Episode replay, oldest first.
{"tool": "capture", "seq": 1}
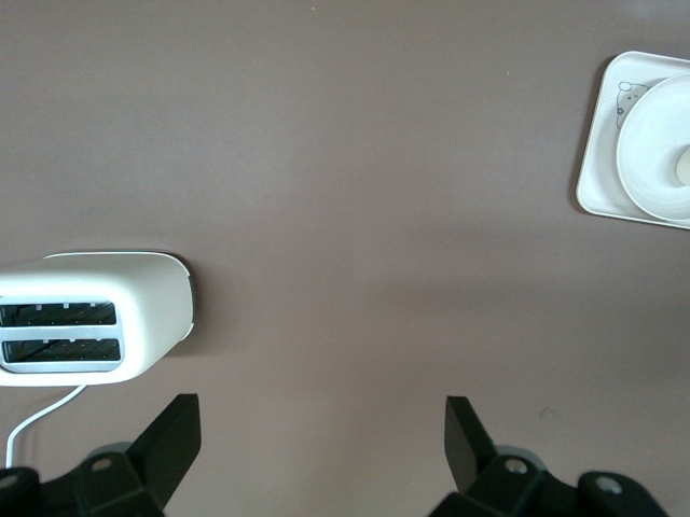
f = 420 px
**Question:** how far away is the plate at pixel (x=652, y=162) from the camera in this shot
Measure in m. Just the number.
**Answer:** 0.582

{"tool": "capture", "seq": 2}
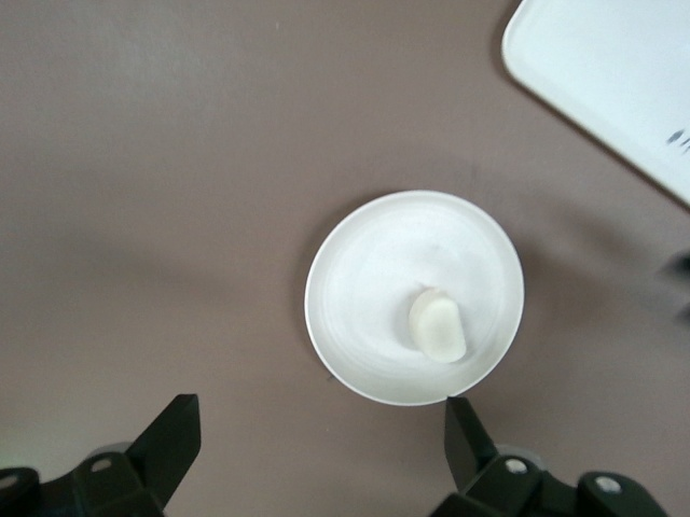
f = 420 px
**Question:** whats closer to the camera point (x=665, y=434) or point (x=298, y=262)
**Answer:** point (x=298, y=262)

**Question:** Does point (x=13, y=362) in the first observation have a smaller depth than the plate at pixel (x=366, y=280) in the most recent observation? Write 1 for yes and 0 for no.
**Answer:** 0

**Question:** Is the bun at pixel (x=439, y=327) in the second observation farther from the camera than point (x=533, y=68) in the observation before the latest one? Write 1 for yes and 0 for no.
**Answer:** 0

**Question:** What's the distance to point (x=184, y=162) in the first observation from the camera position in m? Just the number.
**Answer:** 0.576

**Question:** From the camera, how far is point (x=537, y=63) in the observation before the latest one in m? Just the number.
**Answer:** 0.567

